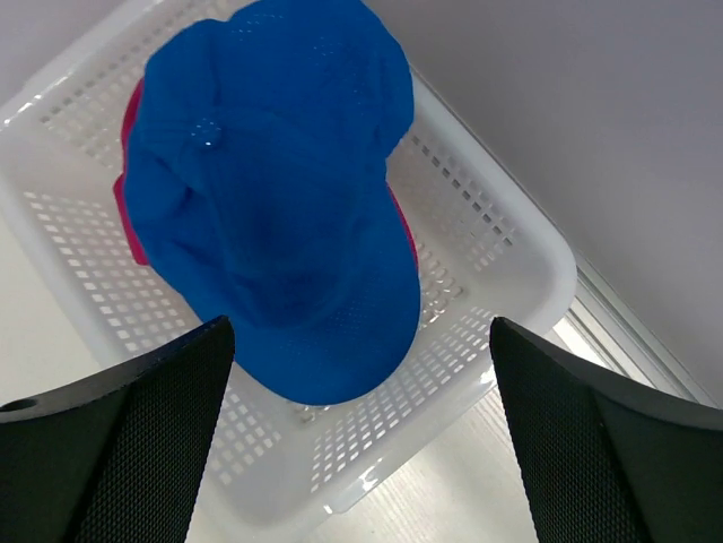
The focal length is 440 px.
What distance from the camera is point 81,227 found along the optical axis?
327 mm

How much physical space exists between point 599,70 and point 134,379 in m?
0.26

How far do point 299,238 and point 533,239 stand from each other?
0.14 m

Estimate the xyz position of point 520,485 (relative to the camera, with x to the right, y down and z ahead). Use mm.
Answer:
(119, 163, 339)

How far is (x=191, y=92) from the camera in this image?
219 mm

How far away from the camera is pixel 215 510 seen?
0.842 ft

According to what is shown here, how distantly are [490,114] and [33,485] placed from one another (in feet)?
1.21

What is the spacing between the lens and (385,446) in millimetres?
254

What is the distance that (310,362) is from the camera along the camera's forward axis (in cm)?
30.2

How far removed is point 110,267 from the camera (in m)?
0.32

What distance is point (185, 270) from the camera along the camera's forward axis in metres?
0.28

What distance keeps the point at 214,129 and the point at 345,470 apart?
0.20 m

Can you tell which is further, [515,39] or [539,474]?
[515,39]

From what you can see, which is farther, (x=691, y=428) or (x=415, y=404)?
(x=415, y=404)

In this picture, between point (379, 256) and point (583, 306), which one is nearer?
point (379, 256)

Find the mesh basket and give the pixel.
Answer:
(503, 266)

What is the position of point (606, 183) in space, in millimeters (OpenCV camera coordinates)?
(162, -61, 296)

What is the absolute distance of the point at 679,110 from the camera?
0.21m
